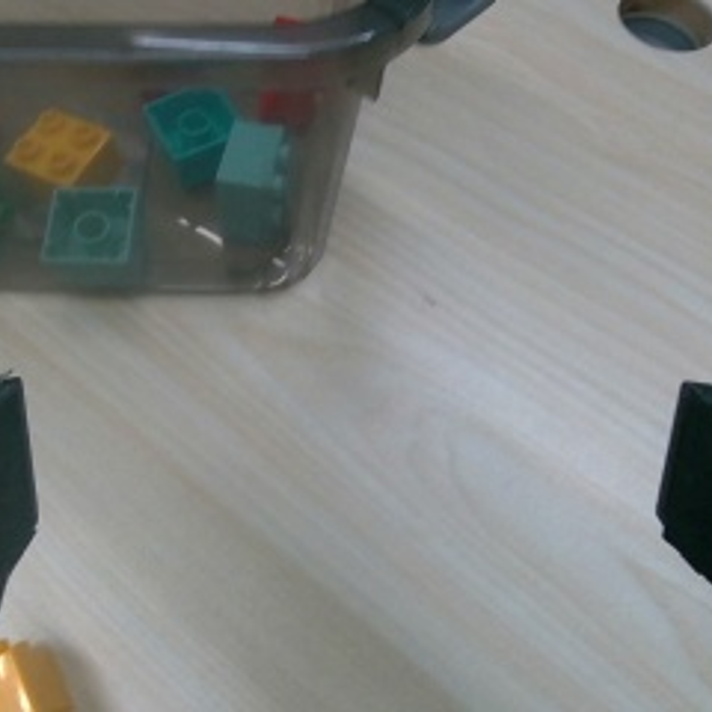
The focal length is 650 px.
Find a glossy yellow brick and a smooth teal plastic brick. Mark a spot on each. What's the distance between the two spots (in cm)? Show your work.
Glossy yellow brick: at (63, 155), depth ≈ 16.9 cm
Smooth teal plastic brick: at (188, 117), depth ≈ 15.4 cm
Offset in the image plane ≈ 3.5 cm
Depth offset = 16.9 - 15.4 = 1.5 cm
Distance = √(offset in the image plane² + depth offset²) = √(3.5² + 1.5²) = 3.8 cm
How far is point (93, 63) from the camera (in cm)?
13.1
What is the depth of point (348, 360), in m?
0.24
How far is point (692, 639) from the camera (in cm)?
20.2
